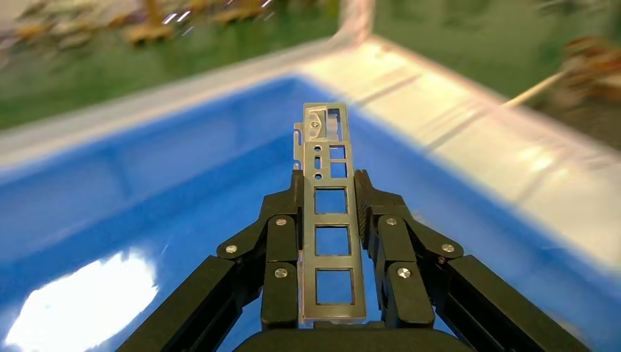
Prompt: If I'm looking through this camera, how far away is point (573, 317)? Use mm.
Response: 225 millimeters.

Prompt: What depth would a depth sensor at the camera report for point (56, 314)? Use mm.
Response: 228 millimeters.

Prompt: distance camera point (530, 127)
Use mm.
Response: 461 millimeters.

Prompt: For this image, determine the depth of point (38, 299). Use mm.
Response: 234 millimeters.

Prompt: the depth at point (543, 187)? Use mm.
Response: 377 millimeters.

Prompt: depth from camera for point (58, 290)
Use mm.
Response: 240 millimeters.

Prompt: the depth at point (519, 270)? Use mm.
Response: 243 millimeters.

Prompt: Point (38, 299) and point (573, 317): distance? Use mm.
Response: 389 millimeters.

